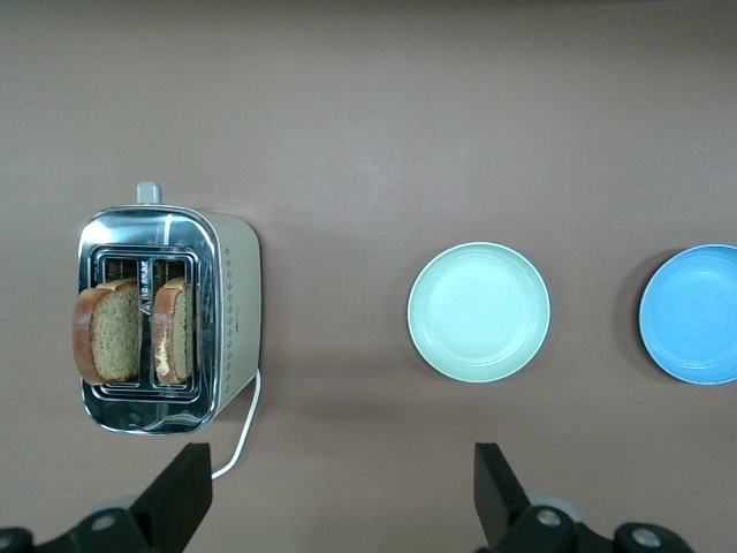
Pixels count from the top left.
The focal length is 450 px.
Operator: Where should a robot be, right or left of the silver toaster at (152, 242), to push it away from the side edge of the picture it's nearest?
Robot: left
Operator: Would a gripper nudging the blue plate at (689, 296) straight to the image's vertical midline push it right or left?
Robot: left
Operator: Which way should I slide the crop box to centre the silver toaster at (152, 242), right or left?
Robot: left
